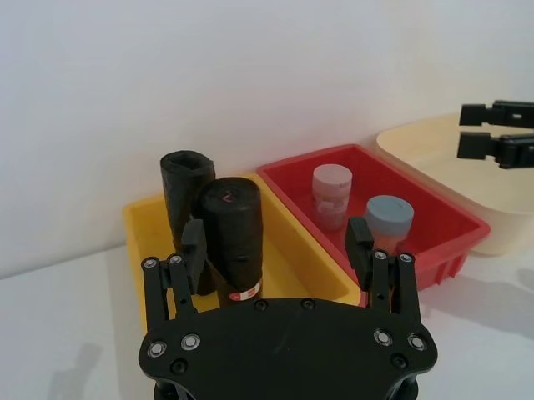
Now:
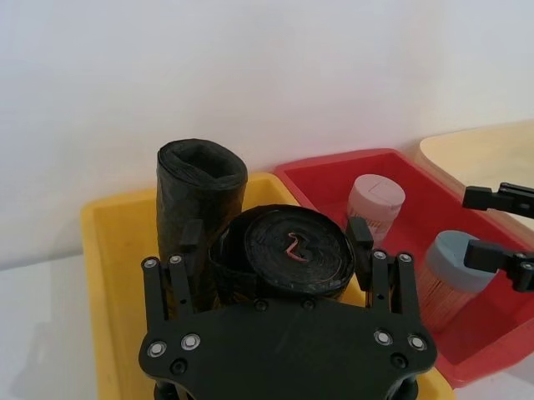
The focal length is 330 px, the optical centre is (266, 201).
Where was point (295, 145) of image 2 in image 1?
[271, 150]
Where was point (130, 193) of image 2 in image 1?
[153, 197]
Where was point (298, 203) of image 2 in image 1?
[273, 192]
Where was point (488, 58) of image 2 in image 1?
[422, 61]
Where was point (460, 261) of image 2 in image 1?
[383, 215]
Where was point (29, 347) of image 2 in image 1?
[99, 300]
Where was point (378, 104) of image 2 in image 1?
[331, 111]
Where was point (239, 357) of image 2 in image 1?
on the gripper
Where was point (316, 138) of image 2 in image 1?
[287, 143]
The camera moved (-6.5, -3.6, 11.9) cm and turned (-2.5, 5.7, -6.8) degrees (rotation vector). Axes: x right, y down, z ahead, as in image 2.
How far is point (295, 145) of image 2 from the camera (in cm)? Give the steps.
Same point in image 1: (271, 150)
Lens distortion: small
With the camera's turn undone = (271, 150) rotated by (2.5, -5.7, 6.8) degrees = (245, 134)
Parallax in x = 245 - 295 = -50 px
Pixels from centre = 245 - 266 = -21 px
Depth = (focal length * move right - pixels from centre * move ahead) / parallax = (330 * (-6.5) - (-21) * 11.9) / (-50) = (-2145 - (-249.9)) / (-50) = -1895.1 / (-50) = 37.9 cm
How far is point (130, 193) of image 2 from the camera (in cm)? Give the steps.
Same point in image 1: (153, 197)
Lens distortion: small
With the camera's turn undone = (153, 197) rotated by (2.5, -5.7, 6.8) degrees = (117, 166)
Parallax in y = 166 - 193 = -27 px
Pixels from centre = 166 - 201 = -35 px
Depth = (focal length * move down - pixels from centre * move ahead) / parallax = (330 * (-3.6) - (-35) * 11.9) / (-27) = (-1188 - (-416.5)) / (-27) = -771.5 / (-27) = 28.6 cm
